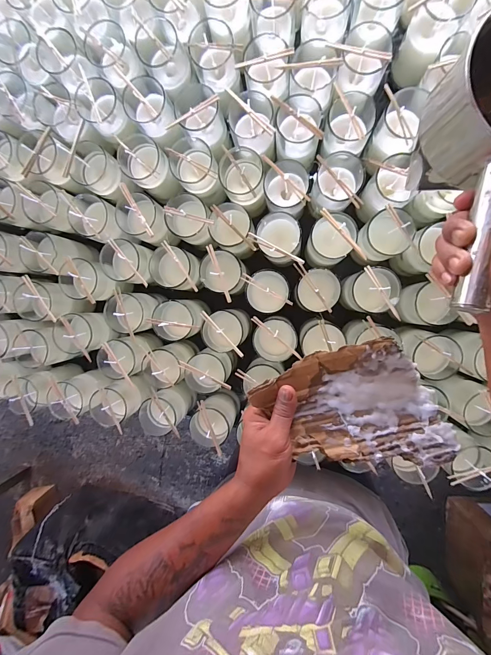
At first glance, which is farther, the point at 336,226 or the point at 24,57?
the point at 24,57

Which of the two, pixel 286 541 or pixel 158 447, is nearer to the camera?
pixel 286 541

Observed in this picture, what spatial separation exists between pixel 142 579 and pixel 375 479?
4.020 feet

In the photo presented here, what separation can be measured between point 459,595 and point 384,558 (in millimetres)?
1263

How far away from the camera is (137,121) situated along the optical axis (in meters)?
0.483

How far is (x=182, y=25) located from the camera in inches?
19.53

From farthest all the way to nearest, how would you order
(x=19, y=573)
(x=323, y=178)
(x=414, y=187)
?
(x=19, y=573)
(x=323, y=178)
(x=414, y=187)

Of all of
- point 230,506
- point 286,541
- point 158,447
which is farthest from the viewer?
point 158,447

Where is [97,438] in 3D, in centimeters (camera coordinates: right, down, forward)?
(-67.5, 50.8, 139.2)

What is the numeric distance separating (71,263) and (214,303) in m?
0.253

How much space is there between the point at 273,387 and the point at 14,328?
462mm

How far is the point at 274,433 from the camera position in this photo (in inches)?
12.46

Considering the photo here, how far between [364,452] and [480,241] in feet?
0.740

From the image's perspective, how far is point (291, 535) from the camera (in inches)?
14.62

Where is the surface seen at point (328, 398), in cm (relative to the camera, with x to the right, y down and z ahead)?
(9.1, 7.8, 33.5)

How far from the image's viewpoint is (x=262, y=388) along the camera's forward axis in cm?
33.2

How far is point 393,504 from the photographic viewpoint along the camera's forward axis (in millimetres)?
1243

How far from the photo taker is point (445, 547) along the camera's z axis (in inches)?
48.48

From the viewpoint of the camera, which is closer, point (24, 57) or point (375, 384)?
point (375, 384)

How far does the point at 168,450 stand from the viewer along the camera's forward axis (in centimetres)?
138.4

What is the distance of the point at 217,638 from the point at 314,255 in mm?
452

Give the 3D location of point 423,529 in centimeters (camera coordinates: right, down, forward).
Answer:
(76.4, 86.5, 130.6)

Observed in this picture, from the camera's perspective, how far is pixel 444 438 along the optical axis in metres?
0.300
